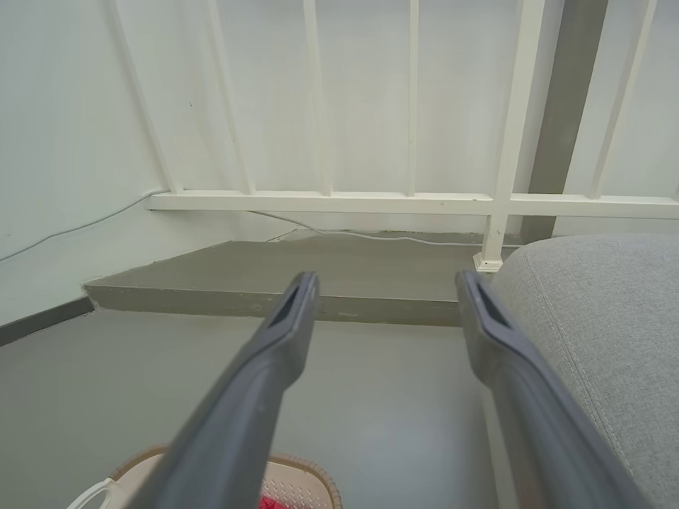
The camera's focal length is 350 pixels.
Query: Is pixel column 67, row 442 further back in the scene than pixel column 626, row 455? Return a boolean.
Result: True
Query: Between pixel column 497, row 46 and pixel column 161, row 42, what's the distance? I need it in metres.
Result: Approx. 0.744 m
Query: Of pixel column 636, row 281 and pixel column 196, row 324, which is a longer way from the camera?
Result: Pixel column 196, row 324
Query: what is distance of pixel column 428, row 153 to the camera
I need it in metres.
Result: Approx. 0.922 m
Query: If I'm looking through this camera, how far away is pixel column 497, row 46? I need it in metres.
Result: Approx. 0.758 m
